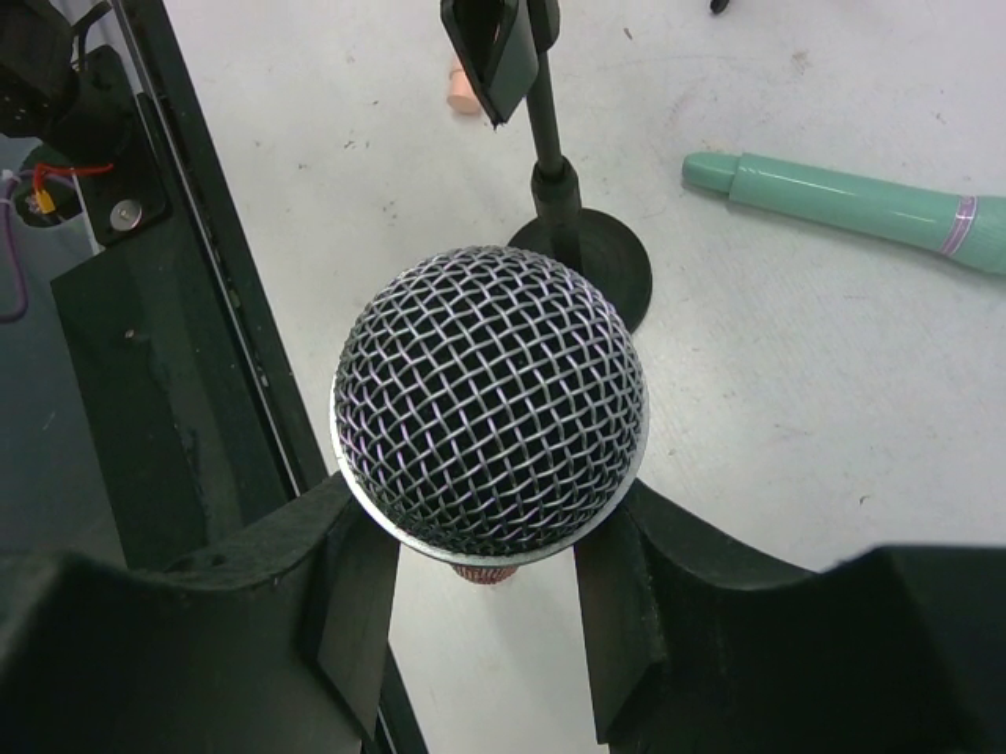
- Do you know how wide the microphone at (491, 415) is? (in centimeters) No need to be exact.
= 5
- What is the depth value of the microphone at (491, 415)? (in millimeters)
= 88
